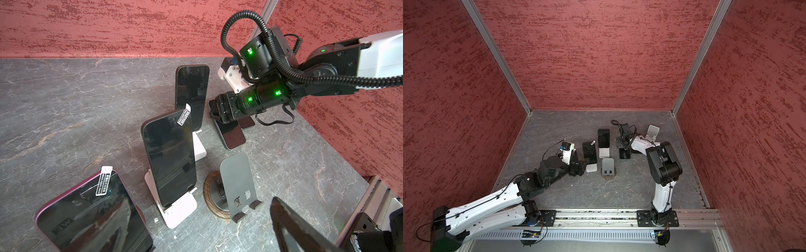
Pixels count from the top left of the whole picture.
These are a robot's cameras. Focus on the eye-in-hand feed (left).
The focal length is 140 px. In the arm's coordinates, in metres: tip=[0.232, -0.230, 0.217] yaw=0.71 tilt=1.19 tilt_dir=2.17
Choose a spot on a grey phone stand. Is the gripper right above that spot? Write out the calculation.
Grey phone stand: at (237, 183)
Where the gripper would land: (167, 237)
Offset right in the image ≈ 0.108 m
Offset up in the image ≈ 0.068 m
Image right, in the arm's axes = (cos(yaw), sin(yaw)) = (cos(0.71), sin(0.71)) = (0.758, 0.652)
Image up, in the arm's axes = (-sin(yaw), cos(yaw)) = (-0.652, 0.758)
Move = offset right * image right + offset up * image up = 0.108 * (0.758, 0.652) + 0.068 * (-0.652, 0.758) = (0.038, 0.122) m
Target = tip + move = (0.232, -0.230) + (0.038, 0.122) = (0.270, -0.108) m
Distance to move = sqrt(0.038^2 + 0.122^2) = 0.128 m
Lined up (within 0.02 m)? 0.128 >= 0.02, so no
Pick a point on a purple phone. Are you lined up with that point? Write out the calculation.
Purple phone: at (93, 213)
Where the gripper would land: (167, 237)
Offset right in the image ≈ -0.091 m
Offset up in the image ≈ 0.009 m
Image right, in the arm's axes = (cos(yaw), sin(yaw)) = (cos(0.71), sin(0.71)) = (0.758, 0.652)
Image up, in the arm's axes = (-sin(yaw), cos(yaw)) = (-0.652, 0.758)
Move = offset right * image right + offset up * image up = -0.091 * (0.758, 0.652) + 0.009 * (-0.652, 0.758) = (-0.075, -0.053) m
Target = tip + move = (0.232, -0.230) + (-0.075, -0.053) = (0.157, -0.283) m
Distance to move = sqrt((-0.075)^2 + (-0.053)^2) = 0.092 m
Lined up (within 0.02 m)? 0.092 >= 0.02, so no
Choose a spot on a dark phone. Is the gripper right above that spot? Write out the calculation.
Dark phone: at (247, 123)
Where the gripper would land: (167, 237)
Offset right in the image ≈ 0.219 m
Offset up in the image ≈ 0.282 m
Image right, in the arm's axes = (cos(yaw), sin(yaw)) = (cos(0.71), sin(0.71)) = (0.758, 0.652)
Image up, in the arm's axes = (-sin(yaw), cos(yaw)) = (-0.652, 0.758)
Move = offset right * image right + offset up * image up = 0.219 * (0.758, 0.652) + 0.282 * (-0.652, 0.758) = (-0.018, 0.357) m
Target = tip + move = (0.232, -0.230) + (-0.018, 0.357) = (0.214, 0.127) m
Distance to move = sqrt((-0.018)^2 + 0.357^2) = 0.357 m
Lined up (within 0.02 m)? 0.357 >= 0.02, so no
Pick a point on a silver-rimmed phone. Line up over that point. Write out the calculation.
Silver-rimmed phone: at (233, 135)
Where the gripper would land: (167, 237)
Offset right in the image ≈ 0.155 m
Offset up in the image ≈ 0.222 m
Image right, in the arm's axes = (cos(yaw), sin(yaw)) = (cos(0.71), sin(0.71)) = (0.758, 0.652)
Image up, in the arm's axes = (-sin(yaw), cos(yaw)) = (-0.652, 0.758)
Move = offset right * image right + offset up * image up = 0.155 * (0.758, 0.652) + 0.222 * (-0.652, 0.758) = (-0.027, 0.269) m
Target = tip + move = (0.232, -0.230) + (-0.027, 0.269) = (0.205, 0.039) m
Distance to move = sqrt((-0.027)^2 + 0.269^2) = 0.270 m
Lined up to begin with (within 0.02 m)? 0.270 >= 0.02, so no
